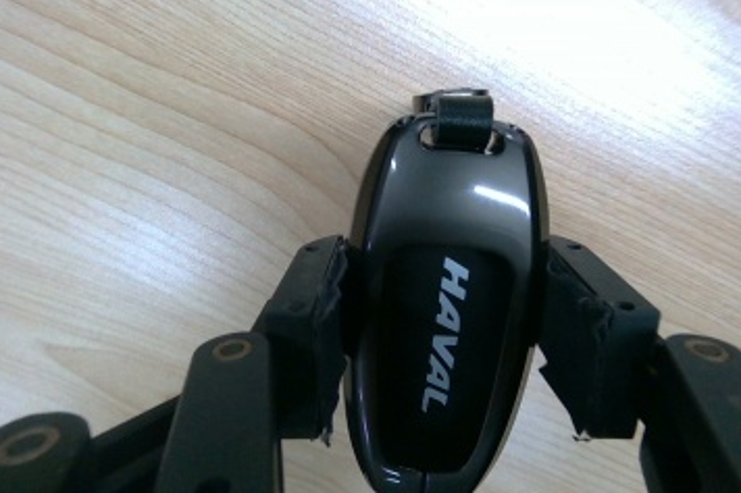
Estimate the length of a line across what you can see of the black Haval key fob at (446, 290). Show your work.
Physical span ≈ 3.6 cm
Edges: (350, 287), (533, 294)
Span in pixels = √((533 − 350)² + (294 − 287)²) = 183 px
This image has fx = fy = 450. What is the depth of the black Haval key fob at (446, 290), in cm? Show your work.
Depth = focal length × physical span / span in pixels = 450 × 3.6 / 183 = 8.9 cm
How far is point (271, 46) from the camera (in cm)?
15.7
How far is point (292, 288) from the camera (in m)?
0.081
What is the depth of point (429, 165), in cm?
8.6
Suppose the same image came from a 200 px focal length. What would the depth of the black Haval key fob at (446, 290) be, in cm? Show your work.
Depth = focal length × physical span / span in pixels = 200 × 3.6 / 183 = 3.9 cm
